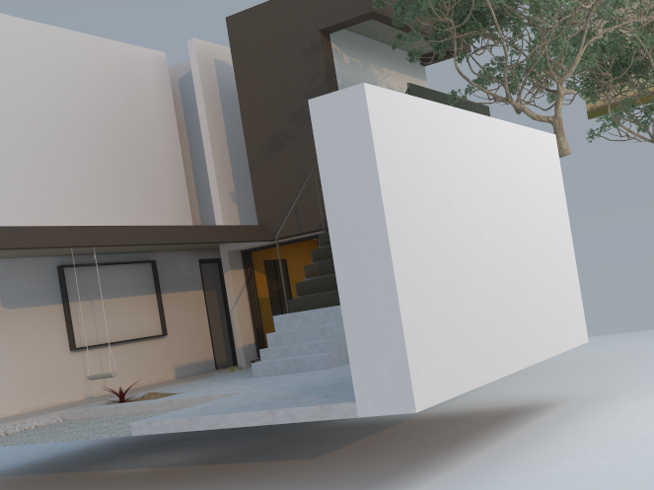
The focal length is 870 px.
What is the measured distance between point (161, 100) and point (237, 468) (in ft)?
28.7

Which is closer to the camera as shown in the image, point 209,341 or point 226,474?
point 226,474

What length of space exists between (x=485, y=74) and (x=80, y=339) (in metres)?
7.35

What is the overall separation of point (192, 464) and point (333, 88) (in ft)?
21.9

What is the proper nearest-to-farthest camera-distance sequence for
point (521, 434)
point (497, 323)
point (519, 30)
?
point (497, 323) < point (521, 434) < point (519, 30)

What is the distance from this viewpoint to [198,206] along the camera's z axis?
16703 mm

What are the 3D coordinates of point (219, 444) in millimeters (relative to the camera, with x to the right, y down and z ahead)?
(-1349, 2504, 10916)

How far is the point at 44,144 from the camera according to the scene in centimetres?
1352

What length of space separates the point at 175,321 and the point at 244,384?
5.24m

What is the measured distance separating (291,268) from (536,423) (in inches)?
346

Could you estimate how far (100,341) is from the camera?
13.7 meters

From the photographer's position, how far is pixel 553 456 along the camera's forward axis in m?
6.82

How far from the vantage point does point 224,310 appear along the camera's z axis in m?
16.3

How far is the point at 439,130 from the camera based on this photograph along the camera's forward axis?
7150 millimetres

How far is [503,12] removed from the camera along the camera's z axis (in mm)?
12705

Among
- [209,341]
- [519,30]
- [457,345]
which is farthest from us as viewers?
[209,341]

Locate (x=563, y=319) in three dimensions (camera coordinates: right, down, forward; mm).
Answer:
(2482, 783, 8974)

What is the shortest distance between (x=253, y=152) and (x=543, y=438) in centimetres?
822

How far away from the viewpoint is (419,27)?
14.5 m

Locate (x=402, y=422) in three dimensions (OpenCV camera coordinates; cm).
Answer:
(90, 209, 1015)

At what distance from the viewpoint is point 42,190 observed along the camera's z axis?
13.3 metres

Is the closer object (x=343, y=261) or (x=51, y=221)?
(x=343, y=261)

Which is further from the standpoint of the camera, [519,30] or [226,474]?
[519,30]
